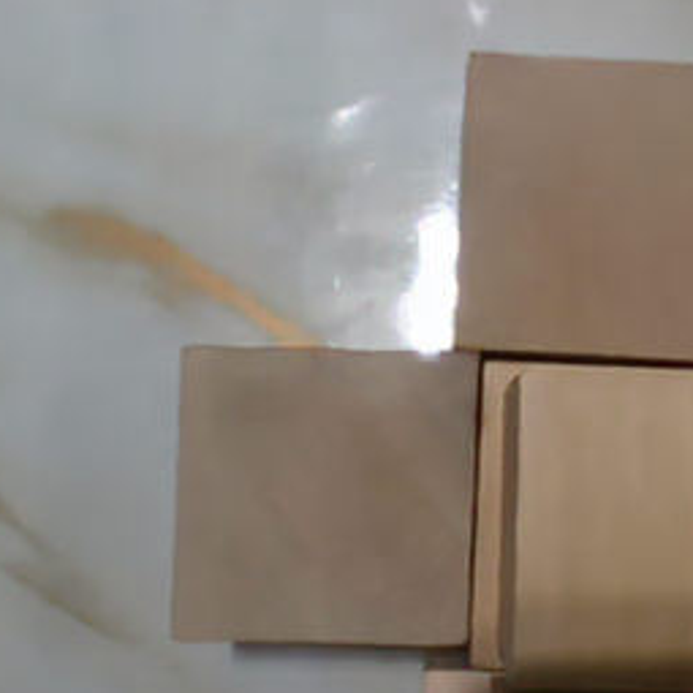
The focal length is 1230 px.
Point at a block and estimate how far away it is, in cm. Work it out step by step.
Position in the image: (324, 452)
Endpoints: (177, 491), (470, 502)
Span in pixels = √((470 - 177)² + (502 - 491)²) = 293 px
Real span ≈ 5.7 cm
Distance from the camera = focal length · real span / span in pixels = 1230 · 5.7 / 293 = 23.9 cm
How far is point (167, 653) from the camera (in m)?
0.299
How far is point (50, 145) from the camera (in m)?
0.299
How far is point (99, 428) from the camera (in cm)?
29.9
